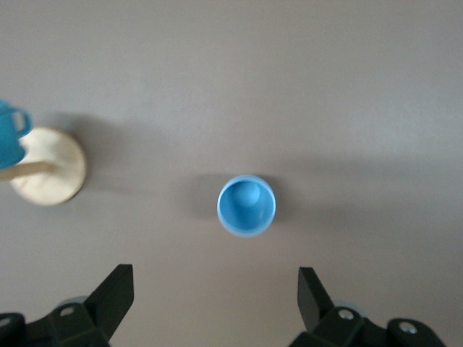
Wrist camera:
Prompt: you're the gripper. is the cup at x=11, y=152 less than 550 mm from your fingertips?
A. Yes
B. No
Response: A

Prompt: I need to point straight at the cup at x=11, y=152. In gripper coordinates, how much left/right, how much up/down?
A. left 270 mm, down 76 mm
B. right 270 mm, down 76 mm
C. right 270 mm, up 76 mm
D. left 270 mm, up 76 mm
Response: D

